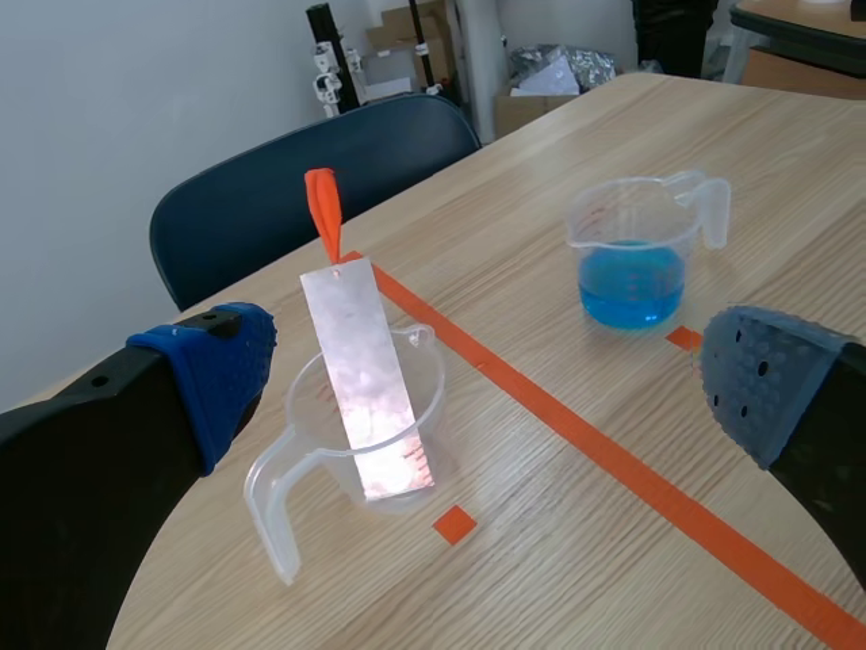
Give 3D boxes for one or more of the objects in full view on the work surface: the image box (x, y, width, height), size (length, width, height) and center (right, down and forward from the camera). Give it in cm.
- clear plastic measuring cup: [245, 325, 210, 259]; [13.4, 8.6, 8.7]; [-4.5, 7.5, 32.4] cm

